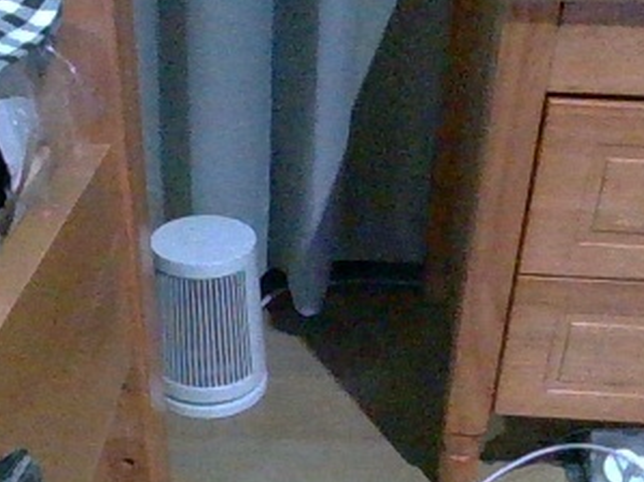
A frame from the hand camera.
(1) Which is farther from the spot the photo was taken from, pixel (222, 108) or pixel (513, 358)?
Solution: pixel (222, 108)
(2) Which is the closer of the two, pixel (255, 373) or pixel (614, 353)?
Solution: pixel (614, 353)
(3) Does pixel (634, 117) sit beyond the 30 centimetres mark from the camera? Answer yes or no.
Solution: Yes
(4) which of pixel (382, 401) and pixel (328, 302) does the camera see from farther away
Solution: pixel (328, 302)
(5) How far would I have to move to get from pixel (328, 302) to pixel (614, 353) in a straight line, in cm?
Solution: 50.9
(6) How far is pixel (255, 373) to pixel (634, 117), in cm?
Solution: 51.0
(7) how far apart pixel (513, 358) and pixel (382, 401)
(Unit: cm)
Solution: 28.4
